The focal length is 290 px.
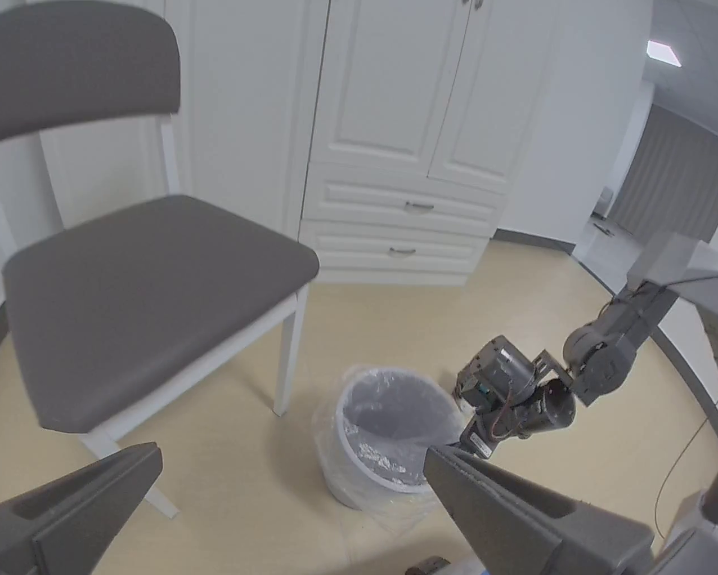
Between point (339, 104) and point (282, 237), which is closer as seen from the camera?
point (282, 237)

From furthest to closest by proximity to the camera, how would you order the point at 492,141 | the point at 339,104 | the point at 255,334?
the point at 492,141
the point at 339,104
the point at 255,334

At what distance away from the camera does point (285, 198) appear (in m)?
0.853

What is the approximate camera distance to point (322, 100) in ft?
2.345

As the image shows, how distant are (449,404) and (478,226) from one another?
0.835 m

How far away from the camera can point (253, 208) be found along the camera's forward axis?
0.840 meters

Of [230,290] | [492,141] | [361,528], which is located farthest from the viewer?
[492,141]

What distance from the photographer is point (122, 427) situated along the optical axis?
0.208 metres

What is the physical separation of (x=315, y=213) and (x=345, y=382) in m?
0.590

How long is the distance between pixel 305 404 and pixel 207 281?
48.6cm

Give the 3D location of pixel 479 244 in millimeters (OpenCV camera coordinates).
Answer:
(502, -180, 1208)

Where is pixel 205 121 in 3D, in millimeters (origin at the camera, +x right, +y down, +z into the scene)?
(-382, -450, 640)

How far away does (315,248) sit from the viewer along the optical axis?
1006mm

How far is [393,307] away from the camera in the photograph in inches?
43.40

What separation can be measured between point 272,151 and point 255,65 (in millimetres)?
237

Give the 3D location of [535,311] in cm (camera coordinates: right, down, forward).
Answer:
(88.6, 10.8, 138.7)

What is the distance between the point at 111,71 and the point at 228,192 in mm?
499

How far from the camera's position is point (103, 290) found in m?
0.247

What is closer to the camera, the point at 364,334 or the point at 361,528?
the point at 361,528

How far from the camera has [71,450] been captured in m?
0.378

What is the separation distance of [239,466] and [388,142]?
941 mm

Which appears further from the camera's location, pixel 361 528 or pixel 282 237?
pixel 361 528

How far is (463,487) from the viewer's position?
0.069m
